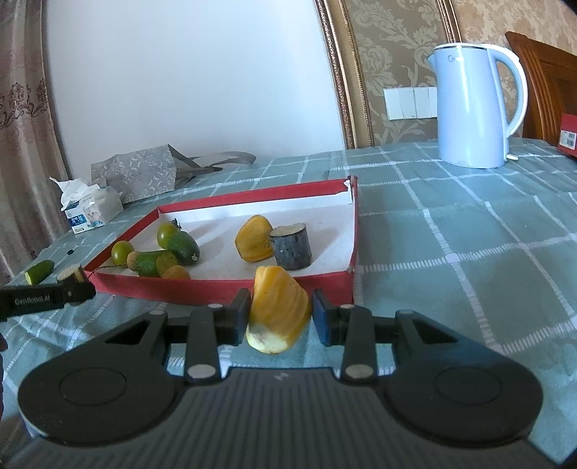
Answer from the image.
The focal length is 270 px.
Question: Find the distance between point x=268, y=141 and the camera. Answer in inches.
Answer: Roughly 32.7 in.

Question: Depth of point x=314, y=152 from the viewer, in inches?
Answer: Roughly 32.3 in.

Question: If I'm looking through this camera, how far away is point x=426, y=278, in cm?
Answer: Roughly 19.5 cm.

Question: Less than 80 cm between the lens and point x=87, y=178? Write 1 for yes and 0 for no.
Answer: 0

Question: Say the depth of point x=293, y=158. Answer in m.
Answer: Roughly 0.659 m.

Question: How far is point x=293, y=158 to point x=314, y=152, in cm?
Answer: Roughly 19.2 cm.

